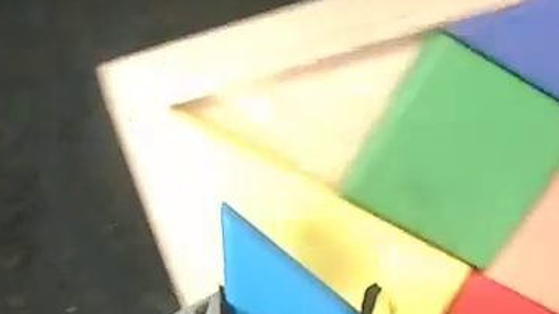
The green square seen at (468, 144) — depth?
13.6 cm
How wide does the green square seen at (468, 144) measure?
3.5 cm
